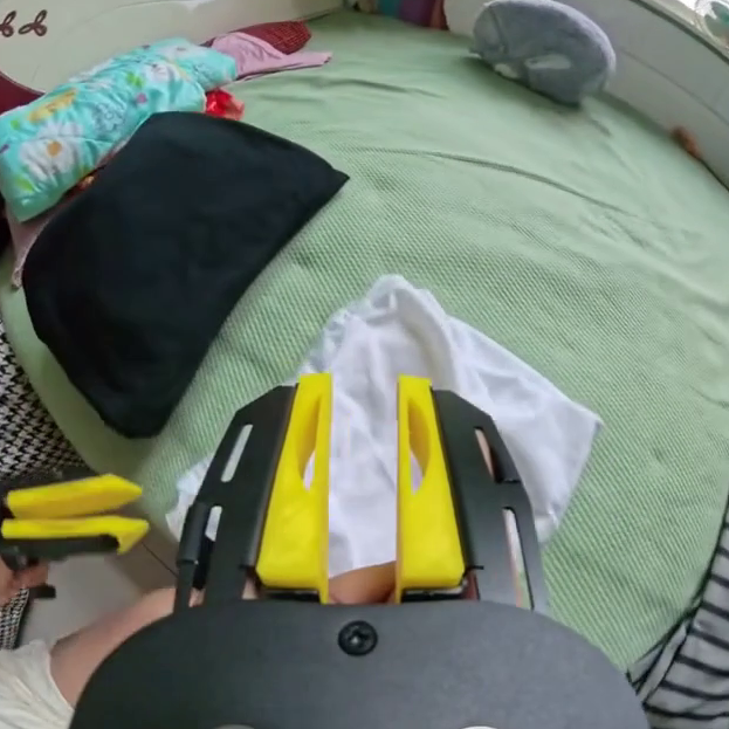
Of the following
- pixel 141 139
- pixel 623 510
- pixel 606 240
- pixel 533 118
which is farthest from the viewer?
pixel 533 118

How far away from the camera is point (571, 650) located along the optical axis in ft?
0.12

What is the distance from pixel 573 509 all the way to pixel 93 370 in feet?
1.69

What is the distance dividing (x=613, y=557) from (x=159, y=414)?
1.595 feet

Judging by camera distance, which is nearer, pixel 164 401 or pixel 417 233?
pixel 164 401

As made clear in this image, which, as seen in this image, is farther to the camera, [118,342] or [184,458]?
[184,458]

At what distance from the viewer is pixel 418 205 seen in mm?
424

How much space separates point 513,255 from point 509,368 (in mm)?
166

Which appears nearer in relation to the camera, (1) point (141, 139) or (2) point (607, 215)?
(1) point (141, 139)

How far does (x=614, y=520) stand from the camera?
0.25 metres

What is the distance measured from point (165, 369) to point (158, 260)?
11.7 cm

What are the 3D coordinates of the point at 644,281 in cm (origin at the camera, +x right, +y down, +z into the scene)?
(41.5, -13.2, 37.3)

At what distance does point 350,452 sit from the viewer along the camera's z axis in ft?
0.98

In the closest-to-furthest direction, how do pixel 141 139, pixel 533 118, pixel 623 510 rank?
pixel 623 510 → pixel 141 139 → pixel 533 118

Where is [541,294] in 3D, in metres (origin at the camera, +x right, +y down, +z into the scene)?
(0.220, -0.090, 0.369)

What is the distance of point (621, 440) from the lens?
0.29 metres

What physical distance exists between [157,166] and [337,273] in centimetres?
26.1

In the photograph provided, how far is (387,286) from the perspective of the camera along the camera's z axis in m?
0.36

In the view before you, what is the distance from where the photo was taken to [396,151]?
47.9 cm

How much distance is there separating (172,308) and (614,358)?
503 mm

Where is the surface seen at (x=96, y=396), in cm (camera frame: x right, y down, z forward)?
(-27.8, 2.8, 27.1)

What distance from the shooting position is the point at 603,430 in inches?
11.58

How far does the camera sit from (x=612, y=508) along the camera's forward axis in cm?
25.9
